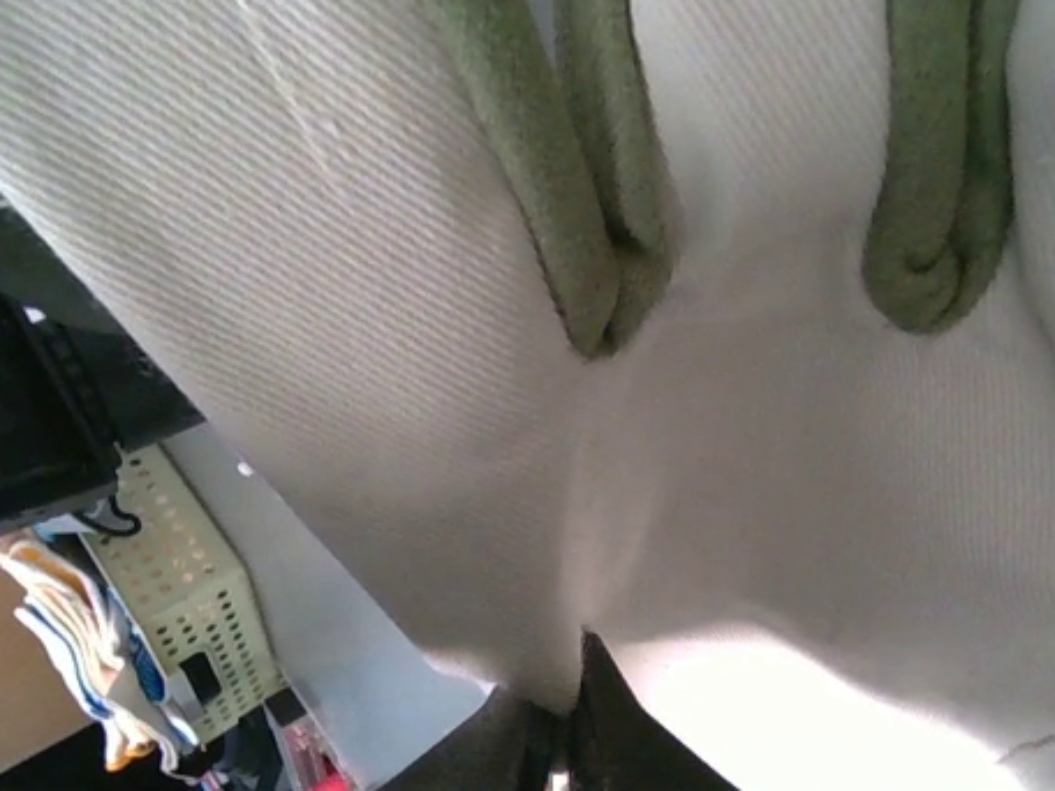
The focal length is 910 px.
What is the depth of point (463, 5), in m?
0.061
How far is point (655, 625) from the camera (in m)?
0.144
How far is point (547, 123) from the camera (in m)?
0.069
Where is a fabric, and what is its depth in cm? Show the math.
Location: (942, 211)
Edge pixels: (886, 143), (1009, 153)
Size in pixels = sqrt((1009 - 886)^2 + (153 - 143)^2) = 123 px
True size: about 1.0 cm
Depth = focal length * true size / size in pixels = 910 * 1.0 / 123 = 7.4 cm
